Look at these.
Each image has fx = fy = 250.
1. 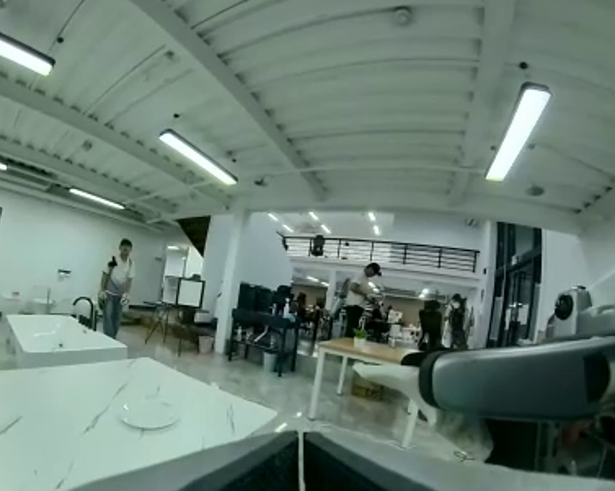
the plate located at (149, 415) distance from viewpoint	0.5 m.
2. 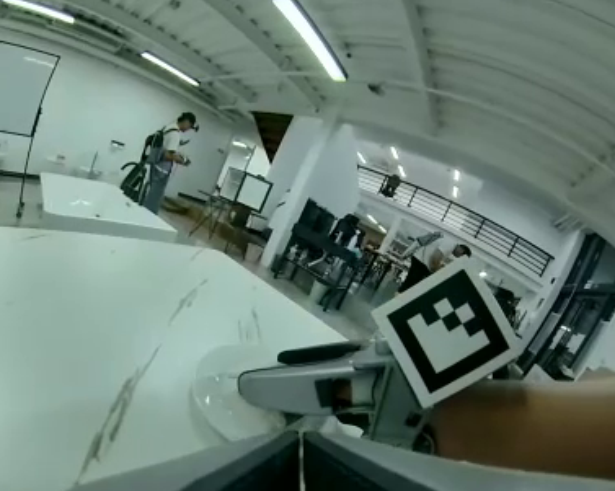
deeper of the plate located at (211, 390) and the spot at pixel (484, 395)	The plate located at (211, 390).
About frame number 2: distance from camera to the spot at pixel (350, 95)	3.6 m.
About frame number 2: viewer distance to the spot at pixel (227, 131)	5.3 m.
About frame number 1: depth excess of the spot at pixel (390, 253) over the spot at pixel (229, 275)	3.5 m.
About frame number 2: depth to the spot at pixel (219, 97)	4.9 m.
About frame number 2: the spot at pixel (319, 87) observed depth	3.7 m.
